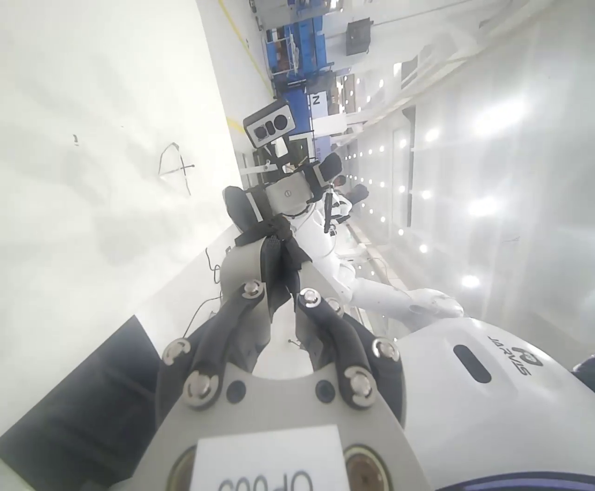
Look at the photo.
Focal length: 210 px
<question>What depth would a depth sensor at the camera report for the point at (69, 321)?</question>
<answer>20.3 cm.</answer>
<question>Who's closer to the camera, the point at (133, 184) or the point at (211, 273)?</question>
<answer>The point at (133, 184).</answer>
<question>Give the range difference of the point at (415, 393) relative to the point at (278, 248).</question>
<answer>21.9 cm.</answer>
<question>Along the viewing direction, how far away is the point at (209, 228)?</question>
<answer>48.0 cm.</answer>
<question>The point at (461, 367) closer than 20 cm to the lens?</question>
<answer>No.</answer>
